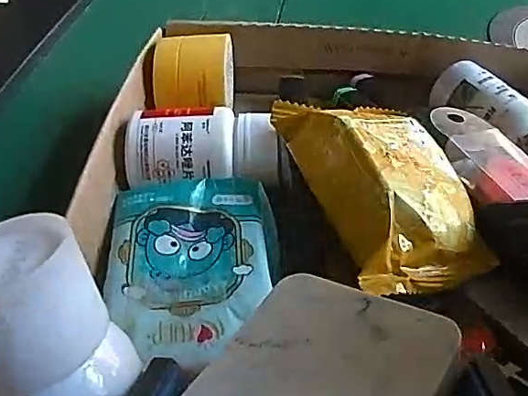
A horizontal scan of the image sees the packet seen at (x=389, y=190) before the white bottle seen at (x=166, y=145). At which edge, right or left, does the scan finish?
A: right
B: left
B: left
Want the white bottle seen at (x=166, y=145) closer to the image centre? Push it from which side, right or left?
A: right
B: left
B: left
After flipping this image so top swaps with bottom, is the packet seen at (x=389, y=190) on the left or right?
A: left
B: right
B: right
